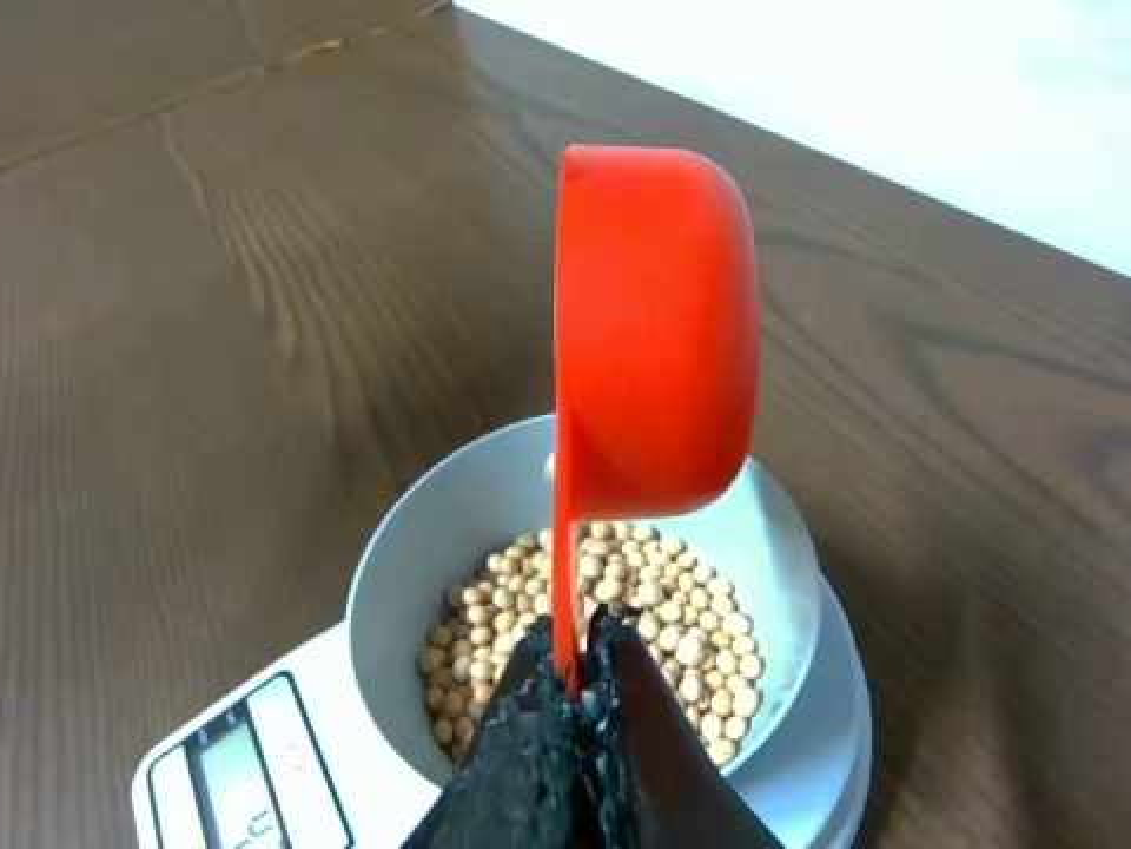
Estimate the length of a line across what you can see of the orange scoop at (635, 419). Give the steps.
Actual span ≈ 2.7 cm
Edges: (556, 419), (751, 421)
Apparent span = √((751 − 556)² + (421 − 419)²) = 195 px
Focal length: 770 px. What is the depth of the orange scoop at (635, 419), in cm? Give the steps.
Depth = focal length × actual span ÷ apparent span = 770 × 2.7 ÷ 195 = 10.7 cm
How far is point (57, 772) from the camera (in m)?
0.274
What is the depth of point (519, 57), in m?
0.708
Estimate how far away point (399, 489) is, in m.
0.344
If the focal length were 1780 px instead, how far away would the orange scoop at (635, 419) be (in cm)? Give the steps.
Depth = focal length × actual span ÷ apparent span = 1780 × 2.7 ÷ 195 = 24.6 cm
